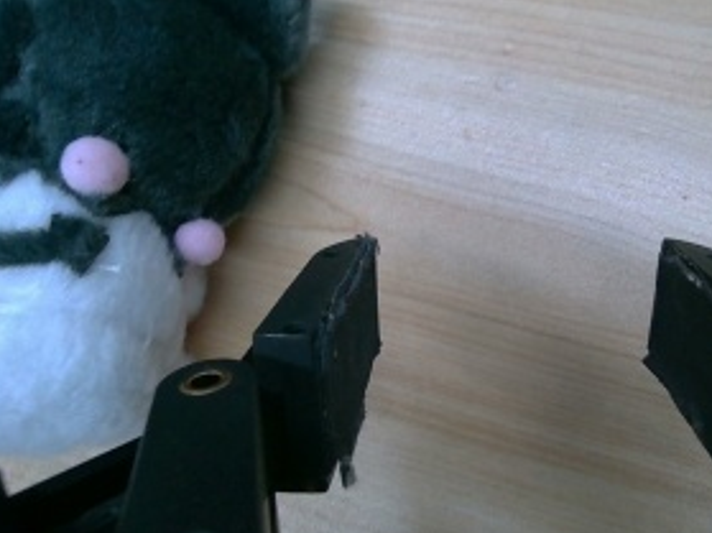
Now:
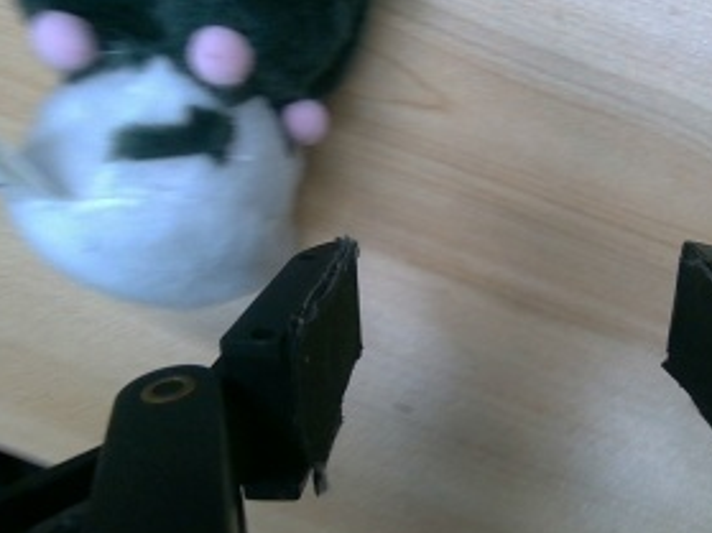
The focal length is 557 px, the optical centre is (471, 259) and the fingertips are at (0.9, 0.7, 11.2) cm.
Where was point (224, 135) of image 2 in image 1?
[88, 245]
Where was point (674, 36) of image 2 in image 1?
[582, 145]
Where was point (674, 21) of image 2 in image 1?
[579, 131]
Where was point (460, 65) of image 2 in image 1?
[373, 187]
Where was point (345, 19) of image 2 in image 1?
[242, 138]
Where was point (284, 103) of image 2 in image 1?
[176, 223]
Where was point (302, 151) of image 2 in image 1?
[198, 276]
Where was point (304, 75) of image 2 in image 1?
[197, 191]
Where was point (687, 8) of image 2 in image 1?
[590, 119]
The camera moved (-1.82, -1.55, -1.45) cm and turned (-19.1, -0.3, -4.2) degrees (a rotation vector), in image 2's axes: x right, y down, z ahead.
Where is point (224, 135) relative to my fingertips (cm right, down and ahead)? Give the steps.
Same point in image 1: (88, 245)
Lens distortion: small
Without the rotation = (88, 245) rotated by (19.1, 0.3, 4.2) degrees = (73, 20)
Parallax in x = 73 - 224 = -151 px
Pixels from centre = 73 - 471 = -398 px
Depth = (focal length × move right - pixels from centre × move ahead) / parallax = (557 × (-1.82) - (-398) × (-1.45)) / (-151) = (-1013.74 - 577.1) / (-151) = -1590.84 / (-151) = 10.5 cm
Right of the camera = (x - centre x) × depth / focal length = (224 - 471) × 10.5 / 557 = -4.7 cm
Down from the camera = (y - centre y) × depth / focal length = (135 - 259) × 10.5 / 557 = -2.3 cm
From the fingertips = (right, down, depth) - fingertips = (-4.7, -2.3, 10.5) - (0.9, 0.7, 11.2) = (-5.6, -3.0, -0.7) cm
If I closed now, would that point be between the fingertips? no
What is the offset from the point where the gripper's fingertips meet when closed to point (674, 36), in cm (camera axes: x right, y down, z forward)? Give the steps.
Same point in image 1: (582, 145)
Lens distortion: small
Without the rotation = (582, 145) rotated by (19.1, 0.3, 4.2) degrees = (617, -61)
Parallax in y = -61 - 36 = -97 px
Pixels from centre = -61 - 259 = -320 px
Depth = (focal length × move down - pixels from centre × move ahead) / parallax = (557 × (-1.55) - (-320) × (-1.45)) / (-97) = (-863.35 - 464) / (-97) = -1327.35 / (-97) = 13.7 cm
Right of the camera = (x - centre x) × depth / focal length = (674 - 471) × 13.7 / 557 = 5.0 cm
Down from the camera = (y - centre y) × depth / focal length = (36 - 259) × 13.7 / 557 = -5.5 cm
From the fingertips = (right, down, depth) - fingertips = (5.0, -5.5, 13.7) - (0.9, 0.7, 11.2) = (4.1, -6.2, 2.5) cm
If I closed now, would that point be between the fingertips? no
